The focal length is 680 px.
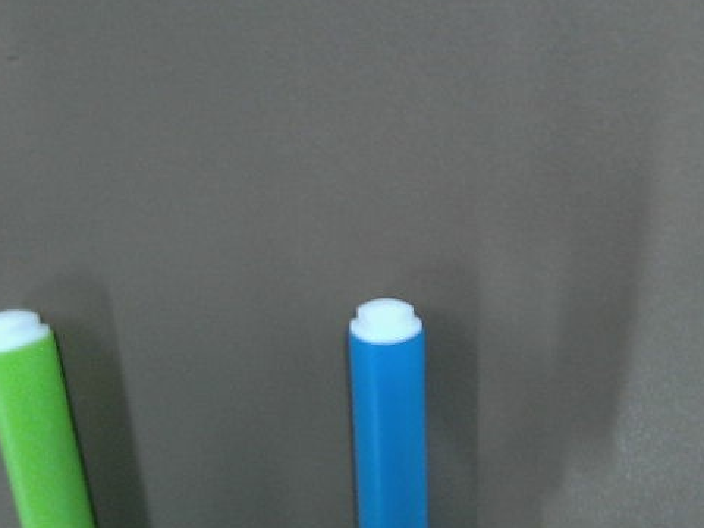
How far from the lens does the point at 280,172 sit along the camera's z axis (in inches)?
5.78

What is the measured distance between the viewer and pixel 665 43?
0.131 m

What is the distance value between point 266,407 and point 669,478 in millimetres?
95

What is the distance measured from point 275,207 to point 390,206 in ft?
0.083

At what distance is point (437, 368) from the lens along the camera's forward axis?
0.154 meters

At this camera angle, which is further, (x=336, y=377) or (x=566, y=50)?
(x=336, y=377)

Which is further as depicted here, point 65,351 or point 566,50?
point 65,351

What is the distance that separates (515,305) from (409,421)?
0.034m

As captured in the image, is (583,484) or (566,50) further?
(583,484)

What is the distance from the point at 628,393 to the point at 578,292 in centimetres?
2.7

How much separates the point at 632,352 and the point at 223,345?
0.092 m

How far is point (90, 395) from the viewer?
16.5 centimetres

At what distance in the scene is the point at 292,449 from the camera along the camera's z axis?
0.534ft

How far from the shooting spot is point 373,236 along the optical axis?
0.485ft

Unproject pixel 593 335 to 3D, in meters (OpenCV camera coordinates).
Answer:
(0.053, 0.016, 0.147)

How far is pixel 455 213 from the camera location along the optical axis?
0.474 ft

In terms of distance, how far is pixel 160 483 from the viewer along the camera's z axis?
0.169m

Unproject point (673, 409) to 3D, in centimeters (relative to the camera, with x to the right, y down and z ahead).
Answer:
(7.2, 3.3, 14.9)

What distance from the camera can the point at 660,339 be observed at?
0.146 m

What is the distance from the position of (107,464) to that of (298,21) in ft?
0.376

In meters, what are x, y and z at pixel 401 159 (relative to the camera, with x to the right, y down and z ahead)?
(0.010, -0.022, 0.143)
